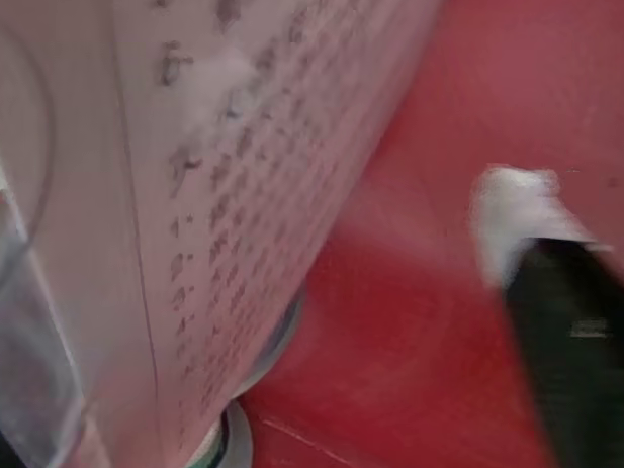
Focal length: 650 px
(1) So how far away from us is pixel (613, 401) in this picture?
Options: 0.17 m | 0.09 m | 0.31 m
Solution: 0.09 m
(2) Which is further into the scene, pixel (623, 362) or pixel (441, 466)?
Options: pixel (441, 466) | pixel (623, 362)
Solution: pixel (441, 466)
(3) Can you tell how far pixel (469, 270) is from the camera?
Options: 0.26 m | 0.42 m
Solution: 0.26 m
(4) i need the depth for pixel (472, 90)
Options: 0.13 m | 0.20 m
Solution: 0.20 m
(5) Is the distance from the camera to pixel (561, 137) greater than the distance to pixel (504, 446)?
Options: Yes | No
Solution: No
(6) Estimate how far pixel (504, 446) lies from pixel (623, 362) in the physical scene.
Options: 0.63 m | 0.29 m | 0.14 m | 0.06 m
Solution: 0.29 m
(7) Please estimate how far pixel (441, 466) lies from pixel (472, 90).
Options: 0.18 m | 0.28 m
Solution: 0.28 m
